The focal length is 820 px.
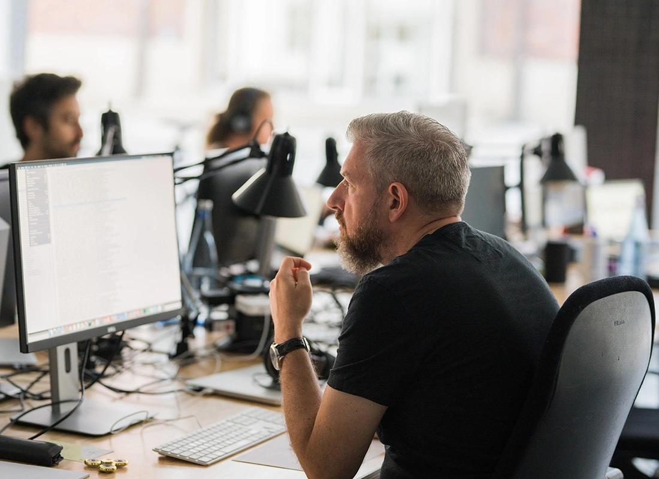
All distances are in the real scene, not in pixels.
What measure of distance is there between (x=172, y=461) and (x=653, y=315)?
852 millimetres

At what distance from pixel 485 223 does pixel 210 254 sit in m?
1.02

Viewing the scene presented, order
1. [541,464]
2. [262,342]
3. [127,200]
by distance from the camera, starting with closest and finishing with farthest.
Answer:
[541,464]
[127,200]
[262,342]

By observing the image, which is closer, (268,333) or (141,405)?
(141,405)

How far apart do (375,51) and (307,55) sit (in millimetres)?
486

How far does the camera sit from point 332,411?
126cm

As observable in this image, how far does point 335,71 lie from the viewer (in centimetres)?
575

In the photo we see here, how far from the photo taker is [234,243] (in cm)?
252

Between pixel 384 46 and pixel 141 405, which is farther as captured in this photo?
pixel 384 46

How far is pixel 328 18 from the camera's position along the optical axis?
224 inches

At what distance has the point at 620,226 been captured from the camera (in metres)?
3.71

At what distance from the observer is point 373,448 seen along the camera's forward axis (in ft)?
5.16

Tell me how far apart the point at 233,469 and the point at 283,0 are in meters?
4.80

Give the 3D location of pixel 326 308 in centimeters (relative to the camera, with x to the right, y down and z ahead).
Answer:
(-1, 22, 263)

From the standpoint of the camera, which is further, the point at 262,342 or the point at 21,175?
the point at 262,342

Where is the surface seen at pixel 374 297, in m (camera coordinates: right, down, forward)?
(0.07, 0.09, 1.26)

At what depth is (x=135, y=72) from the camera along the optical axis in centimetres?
563

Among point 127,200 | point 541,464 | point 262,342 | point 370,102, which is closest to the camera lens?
point 541,464

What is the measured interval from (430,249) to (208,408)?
66cm

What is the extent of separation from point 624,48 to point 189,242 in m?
3.15

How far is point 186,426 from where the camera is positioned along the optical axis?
1604 millimetres

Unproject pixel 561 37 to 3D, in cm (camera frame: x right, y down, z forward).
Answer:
(158, -138, 561)

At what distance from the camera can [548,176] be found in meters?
3.04
